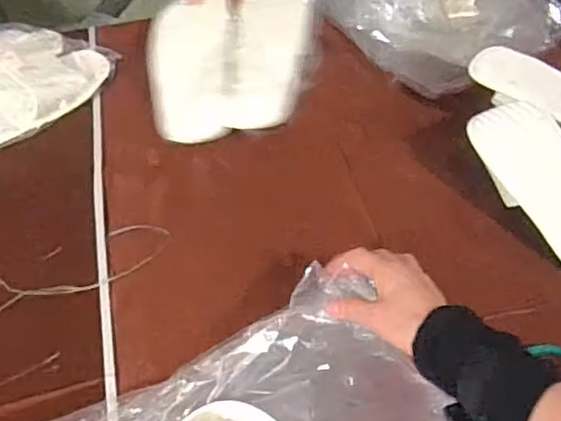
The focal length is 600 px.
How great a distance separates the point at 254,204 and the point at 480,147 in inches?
10.58

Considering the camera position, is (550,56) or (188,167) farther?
(550,56)

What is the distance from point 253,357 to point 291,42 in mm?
468

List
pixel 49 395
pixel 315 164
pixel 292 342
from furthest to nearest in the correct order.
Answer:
pixel 315 164 → pixel 49 395 → pixel 292 342

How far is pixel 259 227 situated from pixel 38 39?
509 millimetres

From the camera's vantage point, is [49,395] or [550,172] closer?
[49,395]

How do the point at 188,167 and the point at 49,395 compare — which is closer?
the point at 49,395

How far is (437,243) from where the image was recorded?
64.9 centimetres

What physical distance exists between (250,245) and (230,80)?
0.26m

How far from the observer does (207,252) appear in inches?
26.51

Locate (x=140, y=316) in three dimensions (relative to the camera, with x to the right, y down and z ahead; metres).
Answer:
(-0.139, 0.107, 0.620)

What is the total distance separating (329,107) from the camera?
820 millimetres

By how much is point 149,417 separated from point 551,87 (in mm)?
602

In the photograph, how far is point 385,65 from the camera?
87.8 cm

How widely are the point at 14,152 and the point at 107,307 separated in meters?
0.30

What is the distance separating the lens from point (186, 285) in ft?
2.12

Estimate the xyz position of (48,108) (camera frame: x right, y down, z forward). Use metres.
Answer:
(-0.311, -0.138, 0.843)

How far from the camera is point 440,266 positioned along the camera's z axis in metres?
0.65

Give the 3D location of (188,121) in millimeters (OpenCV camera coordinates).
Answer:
(-118, -117, 799)

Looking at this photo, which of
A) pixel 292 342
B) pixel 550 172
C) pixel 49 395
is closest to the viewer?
pixel 292 342

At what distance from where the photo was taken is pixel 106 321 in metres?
0.62

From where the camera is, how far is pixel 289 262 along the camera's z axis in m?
0.66

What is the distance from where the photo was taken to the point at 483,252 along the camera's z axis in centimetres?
63.1
